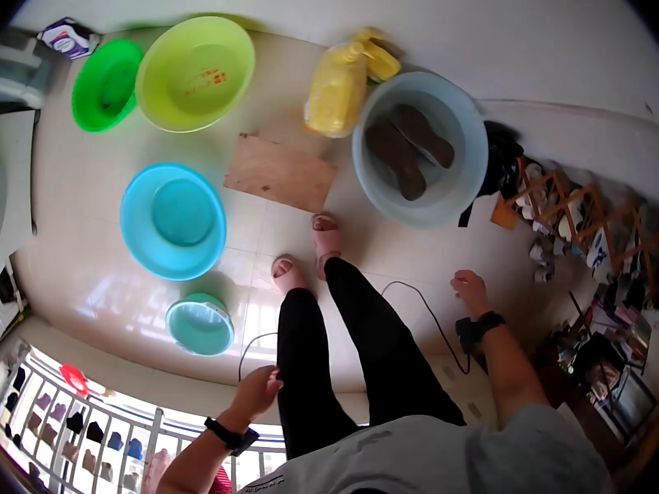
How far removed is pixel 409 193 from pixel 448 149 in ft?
0.713

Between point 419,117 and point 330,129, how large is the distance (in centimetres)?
37.0

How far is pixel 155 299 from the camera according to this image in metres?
1.430

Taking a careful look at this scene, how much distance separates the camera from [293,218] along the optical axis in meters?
0.830

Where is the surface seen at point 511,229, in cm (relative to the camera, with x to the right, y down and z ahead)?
(92.1, -9.0, 104.1)

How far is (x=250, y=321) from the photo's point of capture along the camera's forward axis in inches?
69.54

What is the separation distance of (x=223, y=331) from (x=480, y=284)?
0.830m

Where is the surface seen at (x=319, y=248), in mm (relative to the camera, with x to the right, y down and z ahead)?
(-35, 6, 854)

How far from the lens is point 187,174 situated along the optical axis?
23.48 inches

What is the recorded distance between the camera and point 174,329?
30.68 inches

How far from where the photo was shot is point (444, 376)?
1177mm

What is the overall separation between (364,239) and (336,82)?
22.43 inches

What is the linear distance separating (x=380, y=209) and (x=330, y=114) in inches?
13.38

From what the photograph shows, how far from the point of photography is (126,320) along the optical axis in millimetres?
1195

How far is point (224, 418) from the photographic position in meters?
0.330

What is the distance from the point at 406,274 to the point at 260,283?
566 mm

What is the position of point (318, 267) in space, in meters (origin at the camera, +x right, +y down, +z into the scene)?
(-0.037, 0.071, 0.871)

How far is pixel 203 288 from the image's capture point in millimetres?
919
